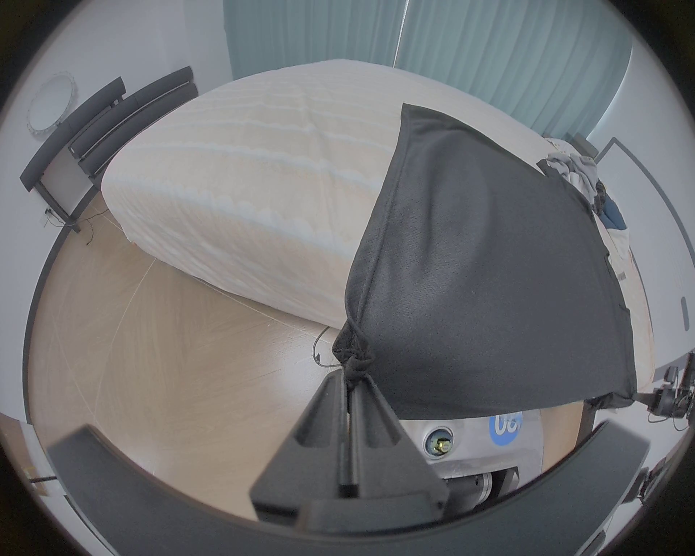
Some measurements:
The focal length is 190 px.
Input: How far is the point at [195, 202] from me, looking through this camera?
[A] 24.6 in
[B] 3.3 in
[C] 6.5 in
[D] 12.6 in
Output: C
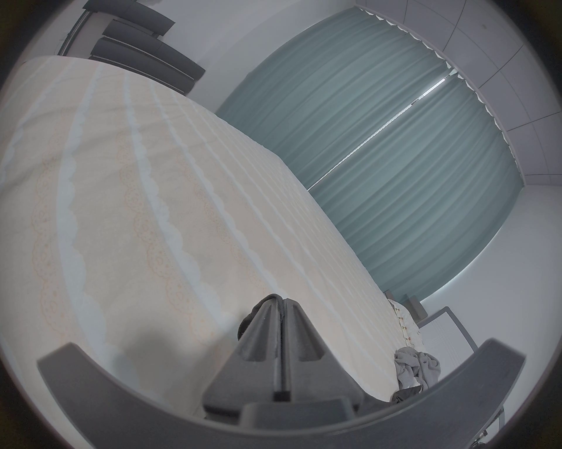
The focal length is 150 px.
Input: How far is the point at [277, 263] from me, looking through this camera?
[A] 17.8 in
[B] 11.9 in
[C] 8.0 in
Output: C
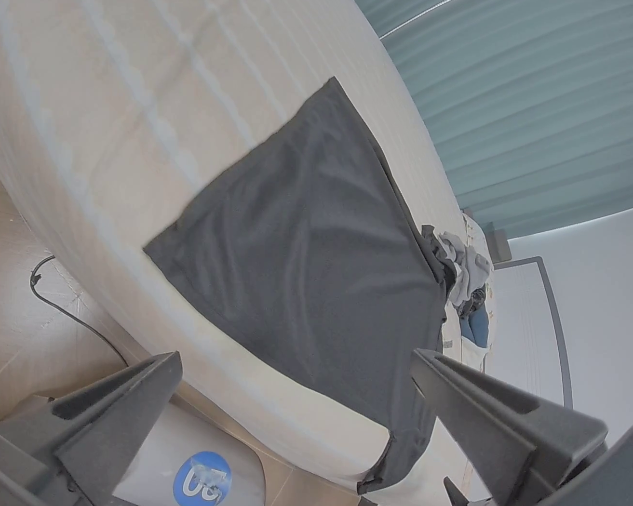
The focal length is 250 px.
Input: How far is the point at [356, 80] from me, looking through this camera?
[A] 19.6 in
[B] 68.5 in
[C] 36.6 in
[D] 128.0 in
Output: A
